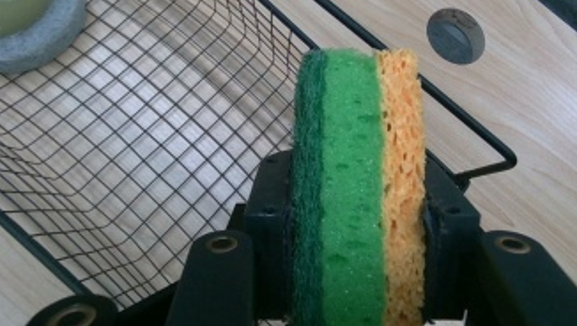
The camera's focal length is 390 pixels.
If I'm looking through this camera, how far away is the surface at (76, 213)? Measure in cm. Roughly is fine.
Roughly 23 centimetres.

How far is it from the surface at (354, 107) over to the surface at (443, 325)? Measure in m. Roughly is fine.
Somewhere around 0.21 metres.

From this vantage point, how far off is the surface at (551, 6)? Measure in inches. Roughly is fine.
Roughly 43 inches from the viewpoint.

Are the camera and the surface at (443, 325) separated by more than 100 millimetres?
yes

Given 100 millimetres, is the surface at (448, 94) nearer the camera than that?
no

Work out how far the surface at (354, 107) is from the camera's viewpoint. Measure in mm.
Looks like 75 millimetres.

